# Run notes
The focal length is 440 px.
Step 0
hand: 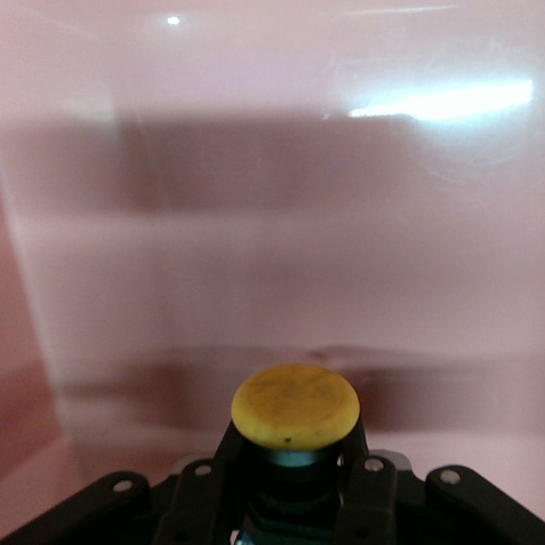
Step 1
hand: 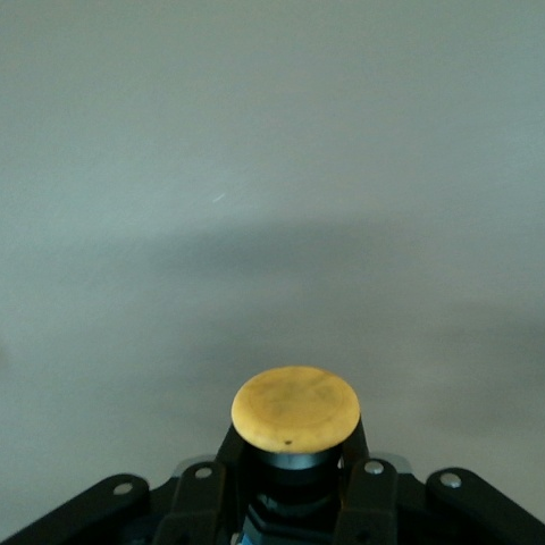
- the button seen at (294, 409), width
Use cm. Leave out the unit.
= 4.0
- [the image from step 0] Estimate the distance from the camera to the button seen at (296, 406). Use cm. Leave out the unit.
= 13.4
